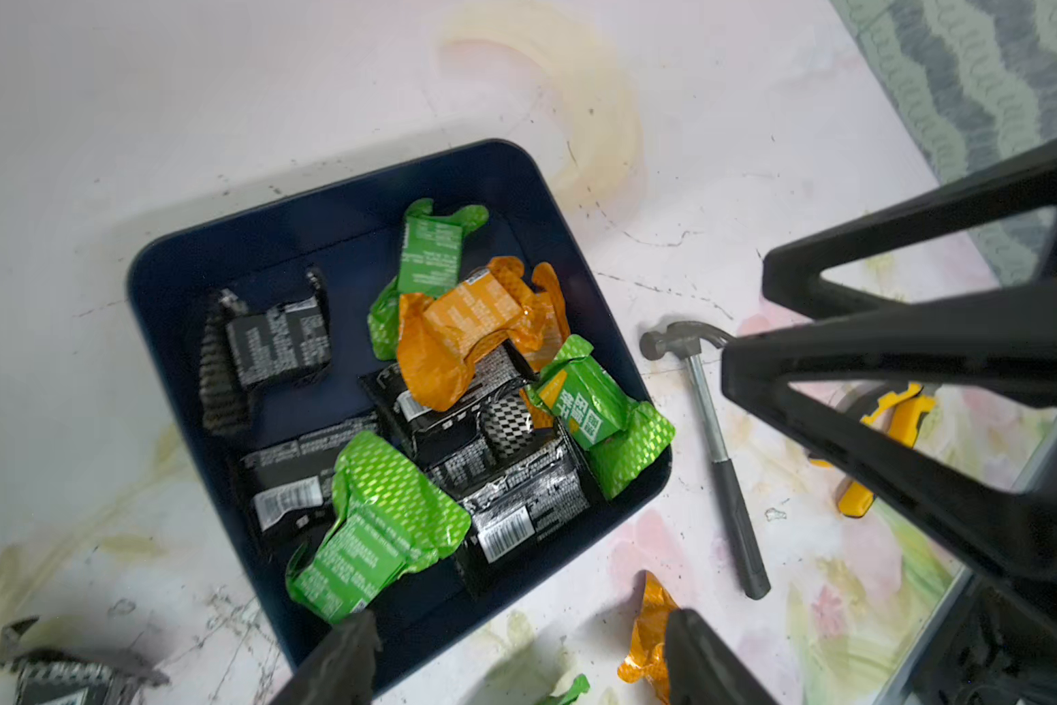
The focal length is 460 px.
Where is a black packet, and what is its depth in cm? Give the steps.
Location: (287, 473)
Edge pixels: (301, 436), (332, 523)
Apparent size = sqrt((332 - 301)^2 + (523 - 436)^2) = 92 px
Actual size: about 4.1 cm
Depth = focal length * actual size / apparent size = 460 * 4.1 / 92 = 20.5 cm
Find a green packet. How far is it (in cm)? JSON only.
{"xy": [400, 527], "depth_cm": 21.2}
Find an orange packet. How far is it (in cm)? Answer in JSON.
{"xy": [645, 663], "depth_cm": 23.5}
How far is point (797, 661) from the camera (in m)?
0.296
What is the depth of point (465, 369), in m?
0.221
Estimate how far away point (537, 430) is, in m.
0.245
